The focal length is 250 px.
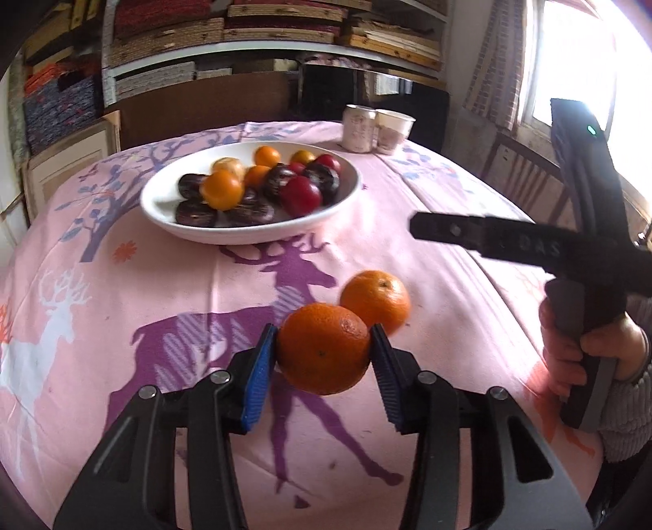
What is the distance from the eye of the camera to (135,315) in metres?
0.153

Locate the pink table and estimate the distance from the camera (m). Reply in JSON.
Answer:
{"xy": [163, 285], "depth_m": 0.177}

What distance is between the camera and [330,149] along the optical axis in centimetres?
44.3

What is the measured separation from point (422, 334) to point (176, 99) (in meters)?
1.238

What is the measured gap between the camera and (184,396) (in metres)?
0.069

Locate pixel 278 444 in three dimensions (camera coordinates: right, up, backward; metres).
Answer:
(-0.023, -0.094, -0.109)

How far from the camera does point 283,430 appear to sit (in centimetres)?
11.6

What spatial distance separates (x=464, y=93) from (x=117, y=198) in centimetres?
174.1

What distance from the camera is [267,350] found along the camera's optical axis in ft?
0.328

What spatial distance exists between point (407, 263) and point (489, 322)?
0.095 m

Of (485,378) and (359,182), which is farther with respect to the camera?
(359,182)

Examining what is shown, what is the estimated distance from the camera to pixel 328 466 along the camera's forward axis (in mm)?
102

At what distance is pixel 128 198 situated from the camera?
0.271 meters

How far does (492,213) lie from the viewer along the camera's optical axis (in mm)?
316

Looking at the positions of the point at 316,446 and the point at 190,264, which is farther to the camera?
the point at 190,264

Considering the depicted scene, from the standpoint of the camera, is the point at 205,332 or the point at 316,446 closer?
the point at 316,446

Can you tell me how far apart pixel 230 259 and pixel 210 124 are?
3.471 feet

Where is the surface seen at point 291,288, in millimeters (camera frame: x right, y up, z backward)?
(-24, -15, -191)
